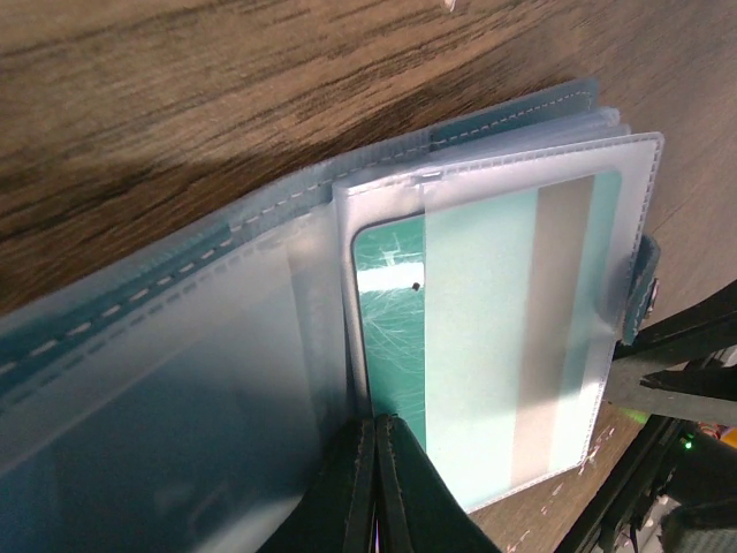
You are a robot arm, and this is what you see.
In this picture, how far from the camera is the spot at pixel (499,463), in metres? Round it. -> ~0.11 metres
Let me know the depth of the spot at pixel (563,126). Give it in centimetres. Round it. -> ~9 centimetres
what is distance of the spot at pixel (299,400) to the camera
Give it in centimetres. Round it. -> ~8 centimetres
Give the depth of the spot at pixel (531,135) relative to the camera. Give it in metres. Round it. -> ~0.09 metres
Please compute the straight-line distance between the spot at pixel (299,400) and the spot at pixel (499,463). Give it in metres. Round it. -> ~0.06 metres
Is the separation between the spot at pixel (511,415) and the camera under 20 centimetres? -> yep
